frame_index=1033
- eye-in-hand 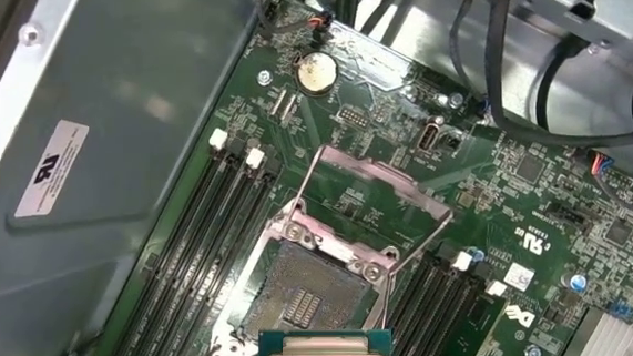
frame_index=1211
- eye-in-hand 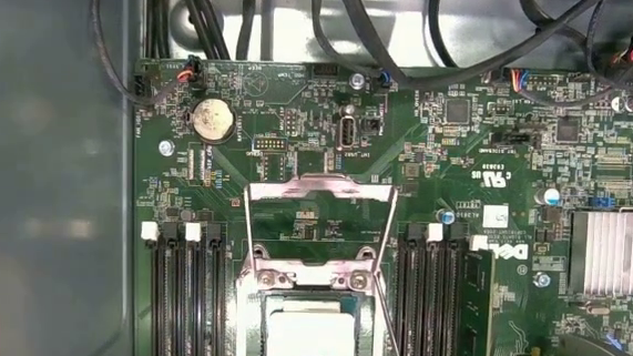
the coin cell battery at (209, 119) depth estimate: 21.4 centimeters
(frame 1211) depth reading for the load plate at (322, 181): 22.1 centimeters
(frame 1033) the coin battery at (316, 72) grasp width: 2.1 centimeters
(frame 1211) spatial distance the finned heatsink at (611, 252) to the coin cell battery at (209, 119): 21.1 centimeters
